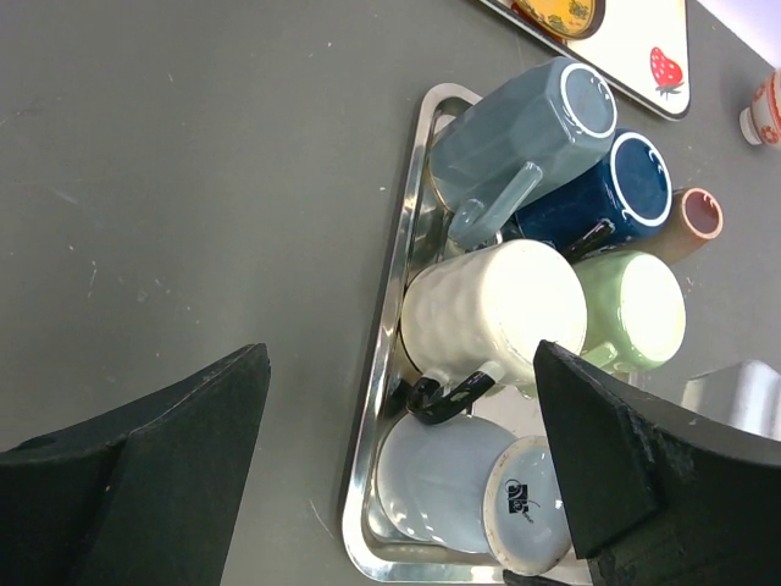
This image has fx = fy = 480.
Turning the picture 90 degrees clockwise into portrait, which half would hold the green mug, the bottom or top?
bottom
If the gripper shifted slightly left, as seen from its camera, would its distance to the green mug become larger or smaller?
larger
